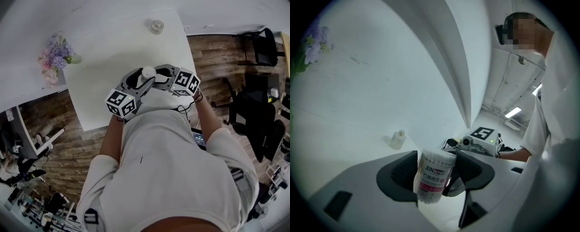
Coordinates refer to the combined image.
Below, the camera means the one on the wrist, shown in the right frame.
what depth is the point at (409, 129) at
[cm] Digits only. 52.3
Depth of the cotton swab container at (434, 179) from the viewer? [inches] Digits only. 3.3
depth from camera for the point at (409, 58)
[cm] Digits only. 28.4
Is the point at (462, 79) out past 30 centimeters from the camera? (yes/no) yes
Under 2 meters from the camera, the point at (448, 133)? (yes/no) yes
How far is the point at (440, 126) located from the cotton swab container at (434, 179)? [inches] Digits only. 33.8
